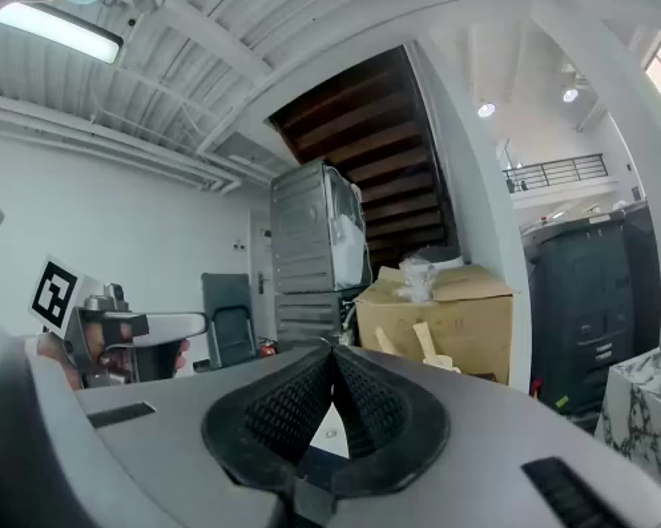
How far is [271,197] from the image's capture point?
4.453ft

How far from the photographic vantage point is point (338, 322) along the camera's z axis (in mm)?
1086

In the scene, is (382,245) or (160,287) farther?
(382,245)

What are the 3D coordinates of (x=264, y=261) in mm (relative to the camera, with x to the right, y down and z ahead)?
(-982, -30, 2902)

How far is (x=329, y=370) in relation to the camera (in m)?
0.104

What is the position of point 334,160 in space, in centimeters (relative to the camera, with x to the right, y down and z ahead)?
(3.3, -104.3, 185.6)

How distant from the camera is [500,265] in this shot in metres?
0.673

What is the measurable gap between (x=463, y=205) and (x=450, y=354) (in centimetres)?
127.6

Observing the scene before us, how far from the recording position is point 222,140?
1.633m

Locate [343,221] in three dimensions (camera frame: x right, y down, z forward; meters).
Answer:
(0.083, -0.268, 1.239)

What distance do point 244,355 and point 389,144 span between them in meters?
2.743

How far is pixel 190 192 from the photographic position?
83.19 inches

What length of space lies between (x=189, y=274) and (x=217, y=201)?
1.016 m

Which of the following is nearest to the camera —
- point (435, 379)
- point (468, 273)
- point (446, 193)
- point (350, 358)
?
point (435, 379)

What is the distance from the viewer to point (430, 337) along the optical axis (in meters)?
0.577

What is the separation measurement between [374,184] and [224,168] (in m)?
1.789

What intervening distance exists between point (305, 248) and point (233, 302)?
1.535 meters

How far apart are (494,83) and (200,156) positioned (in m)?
4.091

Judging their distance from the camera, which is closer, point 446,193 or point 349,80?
point 349,80

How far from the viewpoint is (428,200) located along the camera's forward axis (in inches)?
79.17

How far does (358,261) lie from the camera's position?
4.224 ft

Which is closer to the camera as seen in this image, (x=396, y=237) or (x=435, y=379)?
(x=435, y=379)

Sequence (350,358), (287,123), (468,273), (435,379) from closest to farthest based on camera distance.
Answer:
(435,379) → (350,358) → (468,273) → (287,123)
